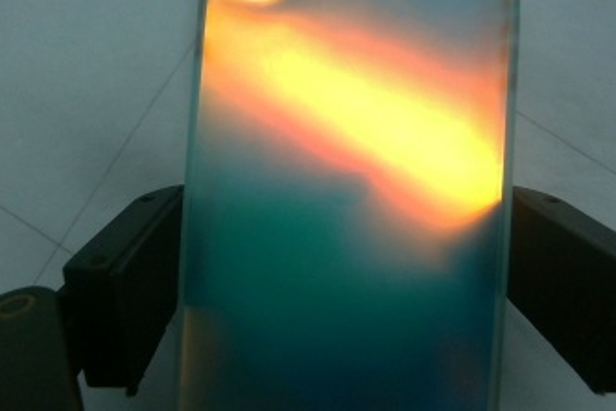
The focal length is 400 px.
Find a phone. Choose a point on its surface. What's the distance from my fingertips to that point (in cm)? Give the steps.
Where the fingertips would meet: pixel (335, 212), depth ≈ 11.2 cm
Phone: pixel (347, 198), depth ≈ 8.6 cm
Ahead = object depth - fingertip depth = 8.6 - 11.2 = -2.6 cm
Right of the fingertips ≈ 0.1 cm
Down from the fingertips ≈ -0.5 cm
Distance = √(ahead² + right² + down²) = √((-2.6)² + 0.1² + (-0.5)²) = 2.6 cm
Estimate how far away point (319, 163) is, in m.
0.09
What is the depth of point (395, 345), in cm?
8.4
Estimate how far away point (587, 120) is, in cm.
10.3
